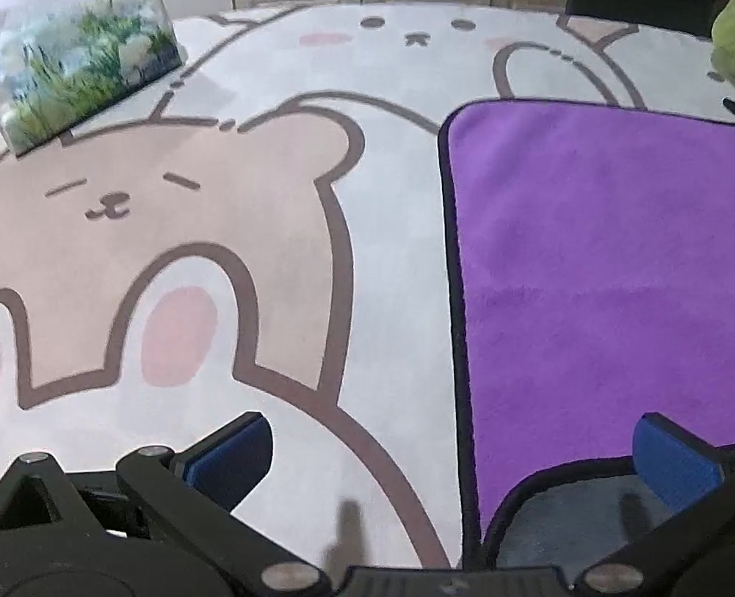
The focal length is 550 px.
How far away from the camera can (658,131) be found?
36.2 cm

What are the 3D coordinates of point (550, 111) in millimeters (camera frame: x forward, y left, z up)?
(375, -133, 139)

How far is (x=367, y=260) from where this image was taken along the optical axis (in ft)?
0.99

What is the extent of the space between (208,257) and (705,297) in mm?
286

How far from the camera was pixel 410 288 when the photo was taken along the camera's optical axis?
0.29 metres

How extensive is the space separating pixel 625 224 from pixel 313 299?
189mm

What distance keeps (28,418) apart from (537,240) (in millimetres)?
300

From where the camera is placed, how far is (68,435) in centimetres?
24.5

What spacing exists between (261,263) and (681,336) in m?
0.23

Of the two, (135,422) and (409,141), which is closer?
(135,422)

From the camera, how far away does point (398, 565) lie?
20.4 cm

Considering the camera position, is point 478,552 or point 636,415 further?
point 636,415

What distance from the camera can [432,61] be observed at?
1.416ft

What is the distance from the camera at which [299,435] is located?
242 millimetres

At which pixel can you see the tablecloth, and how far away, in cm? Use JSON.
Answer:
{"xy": [161, 225], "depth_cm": 32.8}

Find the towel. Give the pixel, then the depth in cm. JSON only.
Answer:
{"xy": [645, 254], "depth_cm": 28.8}

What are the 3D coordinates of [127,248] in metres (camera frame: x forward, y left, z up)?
(0.318, 0.150, 0.030)

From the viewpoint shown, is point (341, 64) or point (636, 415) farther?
point (341, 64)

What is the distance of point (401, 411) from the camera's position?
9.72 inches
